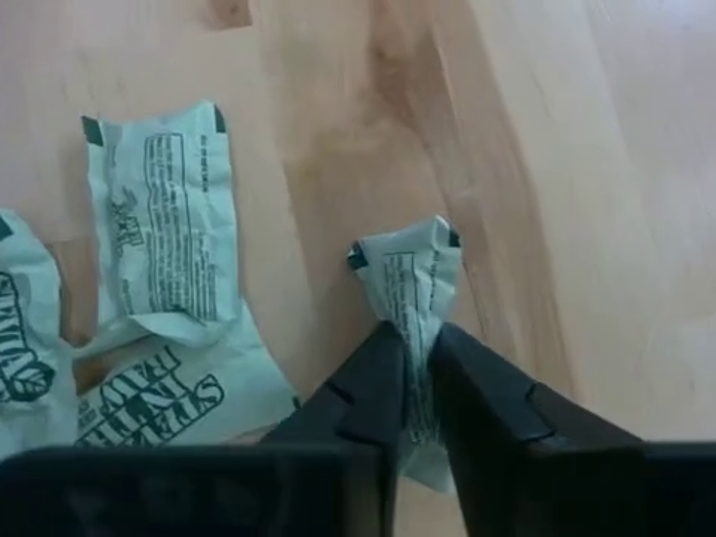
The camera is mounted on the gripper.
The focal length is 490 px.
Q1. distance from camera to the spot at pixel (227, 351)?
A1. 10.1 cm

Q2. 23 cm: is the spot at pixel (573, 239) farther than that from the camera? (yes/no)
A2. no

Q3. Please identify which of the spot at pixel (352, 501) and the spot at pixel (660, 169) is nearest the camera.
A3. the spot at pixel (352, 501)

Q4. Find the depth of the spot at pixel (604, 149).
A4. 12.2 cm

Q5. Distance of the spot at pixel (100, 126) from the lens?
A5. 10.7 cm

